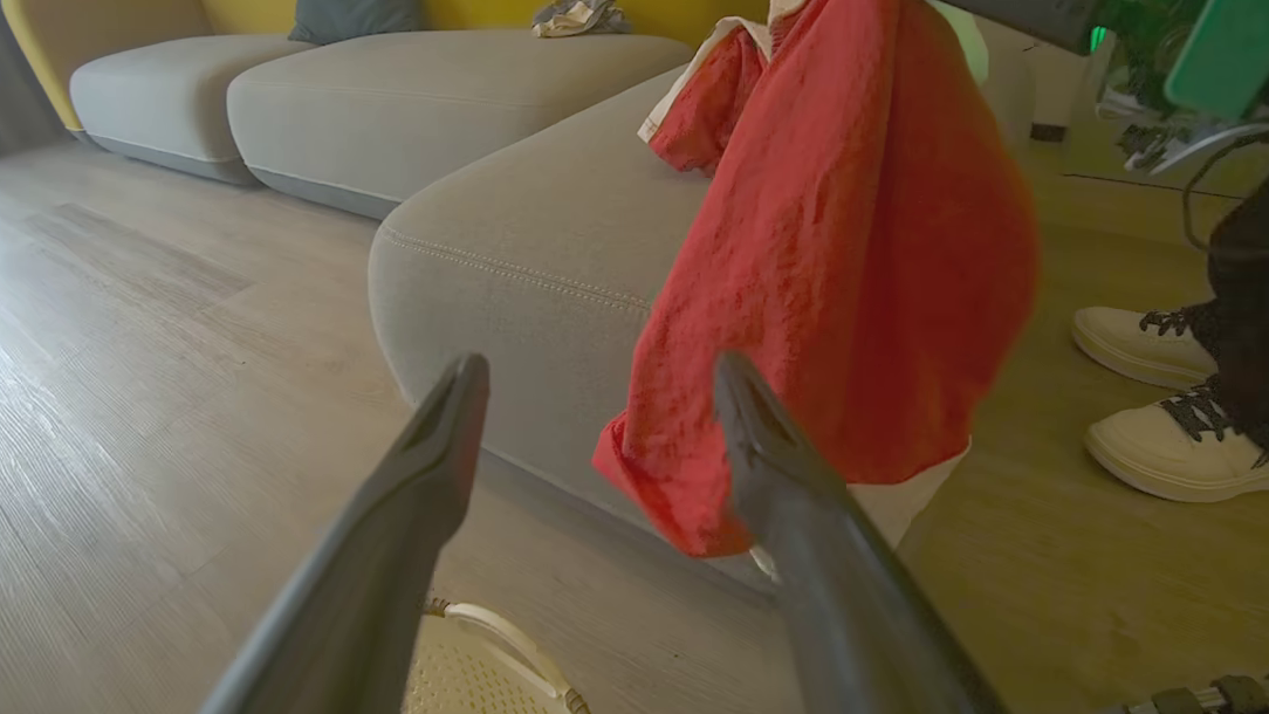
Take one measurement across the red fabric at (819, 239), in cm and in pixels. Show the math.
True size ≈ 13.9 cm
Edges: (697, 217), (1035, 279)
Size in the image = √((1035 - 697)² + (279 - 217)²) = 344 px
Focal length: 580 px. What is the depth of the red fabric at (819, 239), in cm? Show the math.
Distance from the camera = focal length · true size / size in the image = 580 · 13.9 / 344 = 23.4 cm
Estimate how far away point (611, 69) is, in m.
1.022
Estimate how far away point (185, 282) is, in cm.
124.4
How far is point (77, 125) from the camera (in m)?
2.107
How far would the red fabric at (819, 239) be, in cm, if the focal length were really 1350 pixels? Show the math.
Distance from the camera = focal length · true size / size in the image = 1350 · 13.9 / 344 = 54.5 cm
